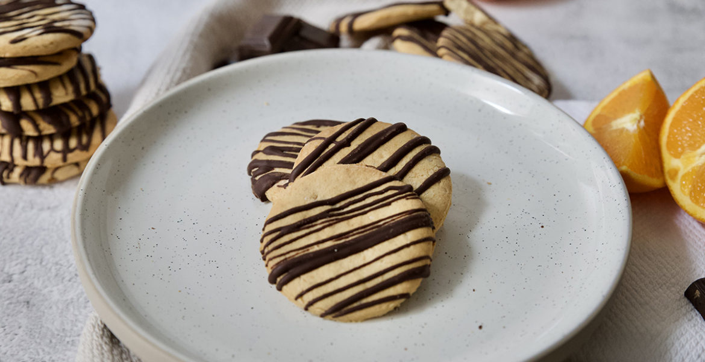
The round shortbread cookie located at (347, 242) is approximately 0.062 meters in width.
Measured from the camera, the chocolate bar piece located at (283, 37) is 0.465 meters away.
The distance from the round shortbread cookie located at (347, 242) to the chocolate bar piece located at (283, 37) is 0.208 meters.
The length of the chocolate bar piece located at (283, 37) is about 0.055 meters.
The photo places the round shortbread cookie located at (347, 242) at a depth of 0.289 meters.
